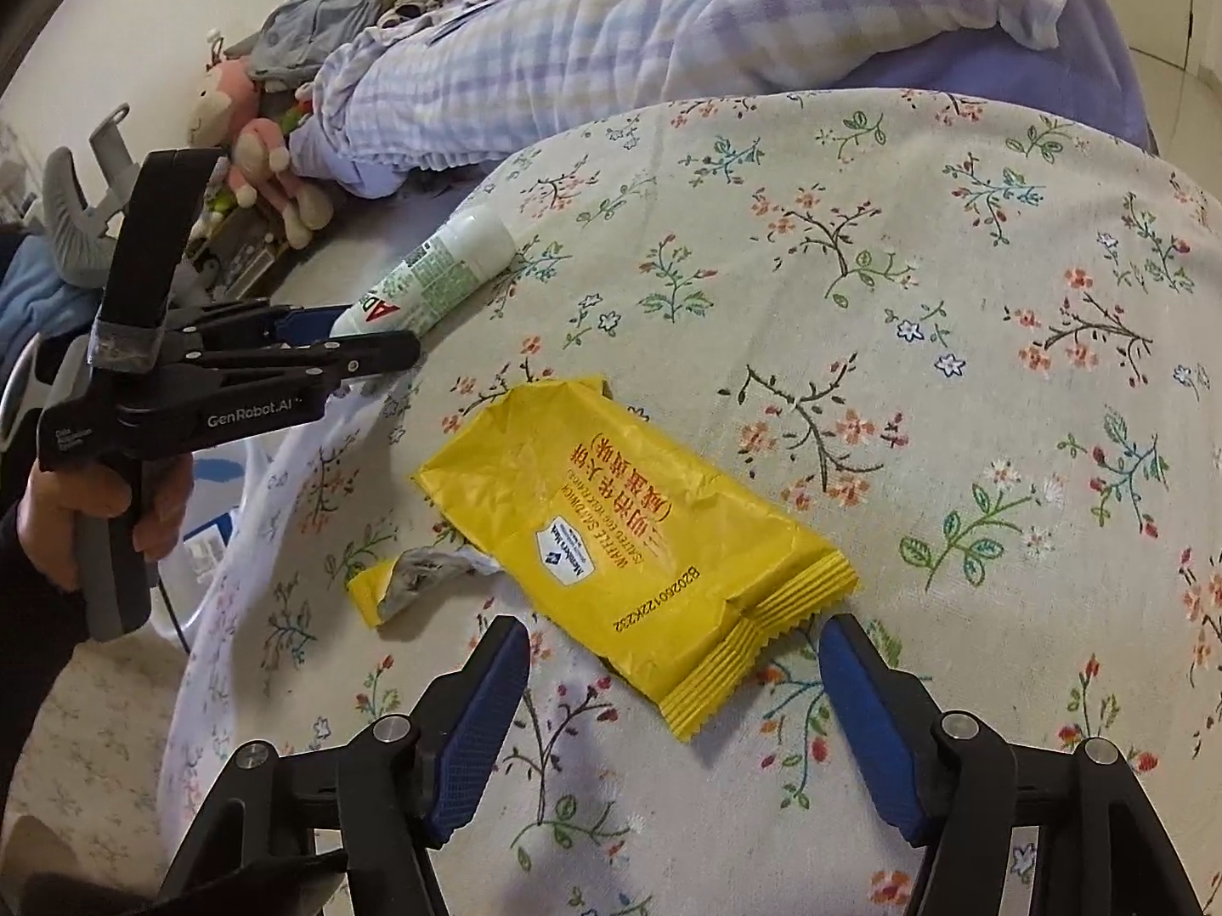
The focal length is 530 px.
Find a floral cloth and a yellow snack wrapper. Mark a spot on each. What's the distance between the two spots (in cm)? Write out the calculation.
Floral cloth: pixel (1014, 368), depth: about 13.8 cm
Yellow snack wrapper: pixel (631, 546), depth: about 13.0 cm
Offset across the image: about 12.9 cm
Depth offset = 13.8 - 13.0 = 0.8 cm
Straight-line distance = sqrt(offset across the image^2 + depth offset^2) = sqrt(12.9^2 + 0.8^2) = 12.9 cm
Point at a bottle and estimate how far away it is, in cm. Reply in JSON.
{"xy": [436, 270], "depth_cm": 20.2}
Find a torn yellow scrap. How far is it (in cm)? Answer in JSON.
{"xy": [402, 576], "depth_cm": 15.4}
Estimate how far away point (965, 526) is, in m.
0.125
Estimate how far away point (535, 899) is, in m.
0.109
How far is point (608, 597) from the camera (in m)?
0.127
